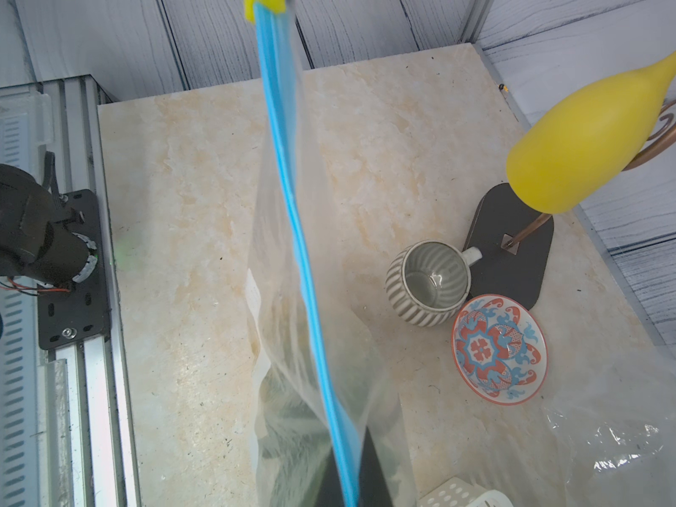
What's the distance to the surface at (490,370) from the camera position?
Around 13.5in

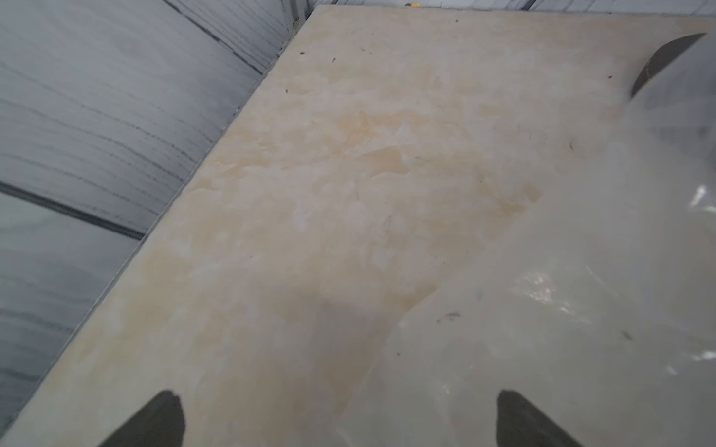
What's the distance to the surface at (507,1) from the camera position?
Around 13.8in

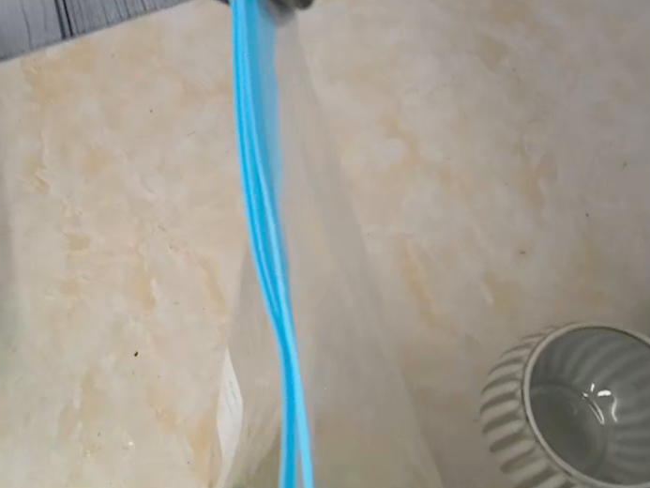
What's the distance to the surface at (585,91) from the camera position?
Around 21.4in

